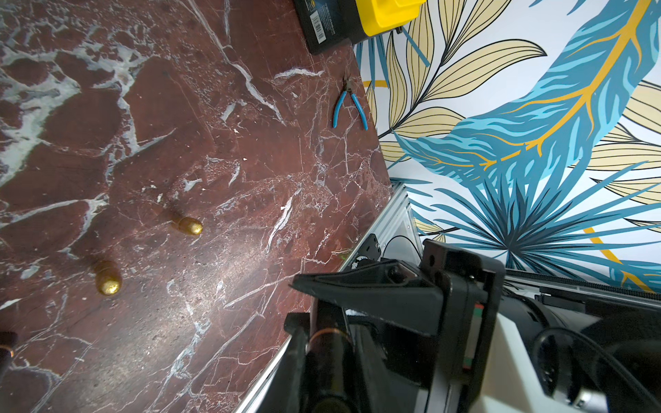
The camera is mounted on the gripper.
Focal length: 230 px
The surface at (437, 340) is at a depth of 11.5 centimeters.
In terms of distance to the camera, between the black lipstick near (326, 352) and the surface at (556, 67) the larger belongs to the surface at (556, 67).
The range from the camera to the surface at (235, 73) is 34.7 centimeters.
